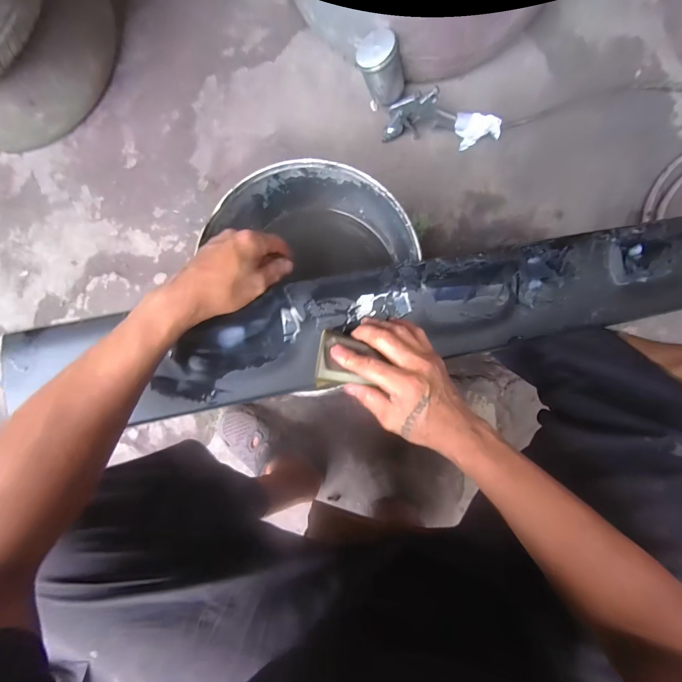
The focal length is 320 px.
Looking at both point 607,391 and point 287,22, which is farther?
point 287,22

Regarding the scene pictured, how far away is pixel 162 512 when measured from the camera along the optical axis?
42.4 cm

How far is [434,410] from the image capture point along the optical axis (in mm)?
304

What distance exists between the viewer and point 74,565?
0.296 m

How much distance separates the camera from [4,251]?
0.784 meters

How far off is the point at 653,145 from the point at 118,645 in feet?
4.187

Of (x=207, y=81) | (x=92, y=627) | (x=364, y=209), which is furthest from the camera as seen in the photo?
(x=207, y=81)

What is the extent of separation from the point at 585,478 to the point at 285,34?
3.443 ft

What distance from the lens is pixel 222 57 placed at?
75.8 cm

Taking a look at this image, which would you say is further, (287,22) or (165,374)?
(287,22)

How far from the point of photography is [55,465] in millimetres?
231

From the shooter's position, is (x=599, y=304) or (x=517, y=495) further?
(x=599, y=304)

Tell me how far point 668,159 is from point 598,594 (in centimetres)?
96.4

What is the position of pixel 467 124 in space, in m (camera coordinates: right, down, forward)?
(0.286, -0.488, 0.720)

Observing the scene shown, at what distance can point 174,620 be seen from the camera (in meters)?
0.319

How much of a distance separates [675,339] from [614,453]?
0.643m

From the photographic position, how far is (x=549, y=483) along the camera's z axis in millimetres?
306

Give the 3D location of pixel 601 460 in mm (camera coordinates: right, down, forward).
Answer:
(263, 121, 323)

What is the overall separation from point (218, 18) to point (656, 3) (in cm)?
103.2

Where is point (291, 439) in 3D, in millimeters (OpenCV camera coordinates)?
(-113, 223, 721)

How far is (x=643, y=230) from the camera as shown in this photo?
42.5 centimetres

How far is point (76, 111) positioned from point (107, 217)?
0.230 meters

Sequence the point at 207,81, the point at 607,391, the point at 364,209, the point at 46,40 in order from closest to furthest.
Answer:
the point at 607,391 < the point at 364,209 < the point at 46,40 < the point at 207,81
